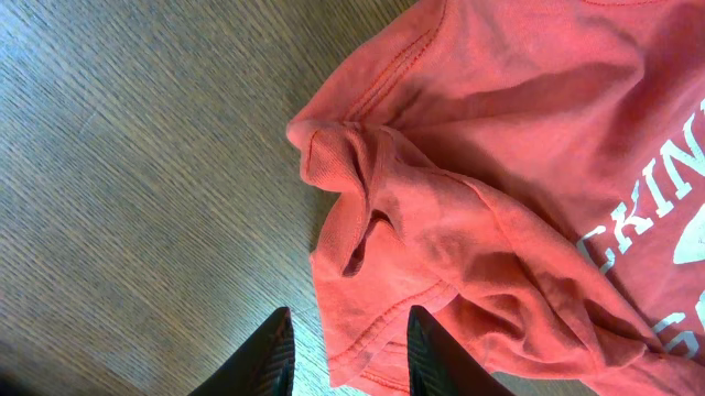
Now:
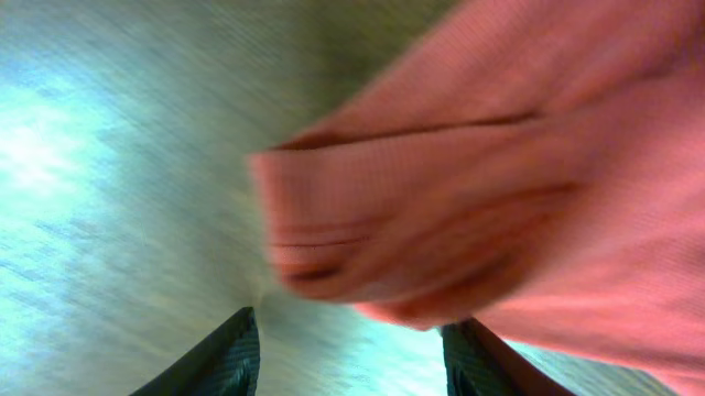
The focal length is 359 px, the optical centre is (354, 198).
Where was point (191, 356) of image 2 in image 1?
on the gripper
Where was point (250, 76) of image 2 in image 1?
out of view
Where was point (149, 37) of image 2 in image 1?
out of view
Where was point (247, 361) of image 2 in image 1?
on the gripper
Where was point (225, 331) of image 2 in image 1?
on the gripper
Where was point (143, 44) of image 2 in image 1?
out of view
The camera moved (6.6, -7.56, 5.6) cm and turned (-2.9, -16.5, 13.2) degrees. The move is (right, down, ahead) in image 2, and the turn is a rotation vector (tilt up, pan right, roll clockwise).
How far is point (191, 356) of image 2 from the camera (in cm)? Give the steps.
Match in image 1: it moves with the camera, so can't triangulate
Depth by eye ~ 6.7 cm
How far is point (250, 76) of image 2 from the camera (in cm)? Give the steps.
Match in image 1: out of view, so can't triangulate
Depth by eye ~ 8.0 cm
